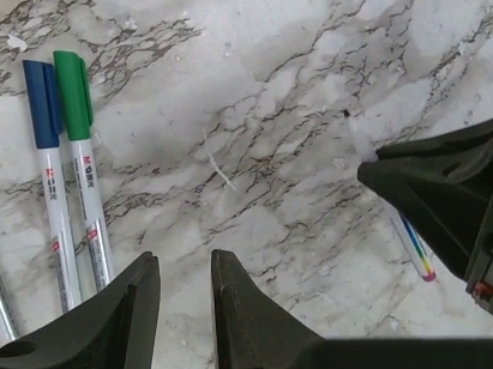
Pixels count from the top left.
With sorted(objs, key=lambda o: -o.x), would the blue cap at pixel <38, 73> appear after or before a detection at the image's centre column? after
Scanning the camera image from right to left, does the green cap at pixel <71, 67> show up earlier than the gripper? no
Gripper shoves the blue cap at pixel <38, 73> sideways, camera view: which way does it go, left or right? left
